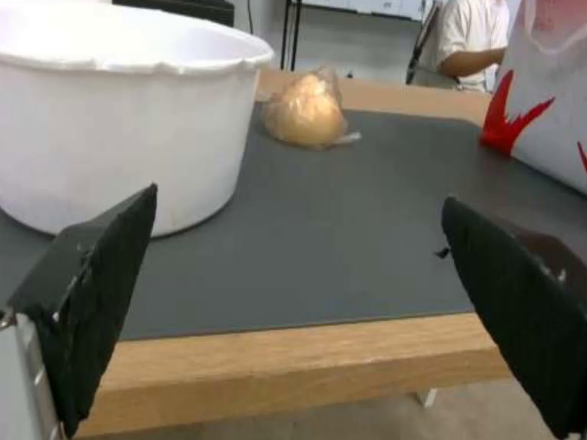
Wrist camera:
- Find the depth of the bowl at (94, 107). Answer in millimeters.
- 210 mm
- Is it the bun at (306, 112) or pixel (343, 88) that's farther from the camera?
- Pixel (343, 88)
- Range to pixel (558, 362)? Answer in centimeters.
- 8.9 cm
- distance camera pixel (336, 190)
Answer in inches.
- 15.8 in
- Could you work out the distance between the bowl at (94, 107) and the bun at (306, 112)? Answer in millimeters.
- 253 mm
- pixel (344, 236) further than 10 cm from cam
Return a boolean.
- True
